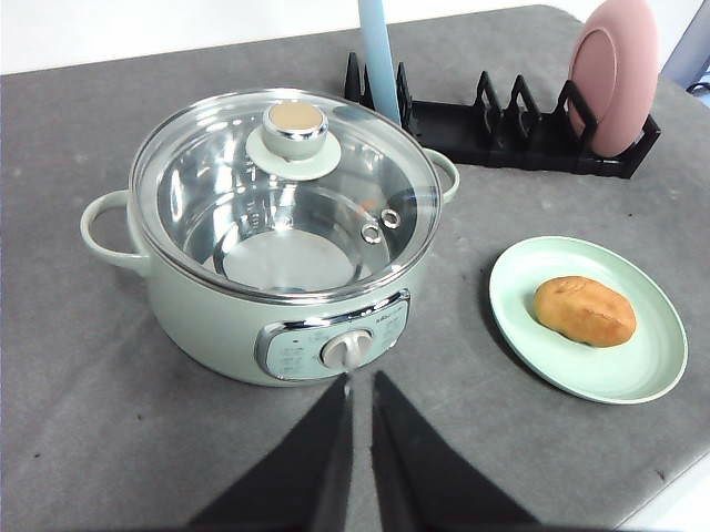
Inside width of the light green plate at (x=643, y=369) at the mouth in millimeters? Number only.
190
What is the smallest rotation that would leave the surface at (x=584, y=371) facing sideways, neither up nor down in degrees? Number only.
88
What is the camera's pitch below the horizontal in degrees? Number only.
49
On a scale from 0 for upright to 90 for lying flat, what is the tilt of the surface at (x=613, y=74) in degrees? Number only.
9
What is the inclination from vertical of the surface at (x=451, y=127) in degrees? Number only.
89
